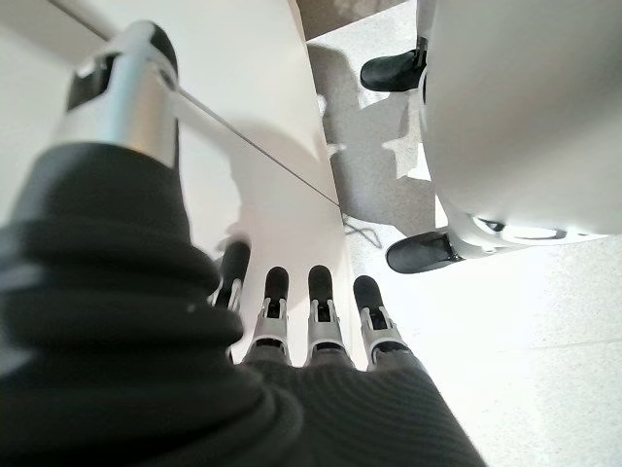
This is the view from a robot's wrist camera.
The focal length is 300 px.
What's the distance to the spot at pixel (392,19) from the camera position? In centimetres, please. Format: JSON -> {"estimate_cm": 61.4}
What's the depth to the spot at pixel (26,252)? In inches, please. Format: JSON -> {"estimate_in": 1.8}
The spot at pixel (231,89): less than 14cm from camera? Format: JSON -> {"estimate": false}
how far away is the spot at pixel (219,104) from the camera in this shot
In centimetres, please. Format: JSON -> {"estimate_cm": 18.7}
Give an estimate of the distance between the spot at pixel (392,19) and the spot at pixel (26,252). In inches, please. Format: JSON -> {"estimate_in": 28.7}
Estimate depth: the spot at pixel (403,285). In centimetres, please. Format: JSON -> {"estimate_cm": 54.8}
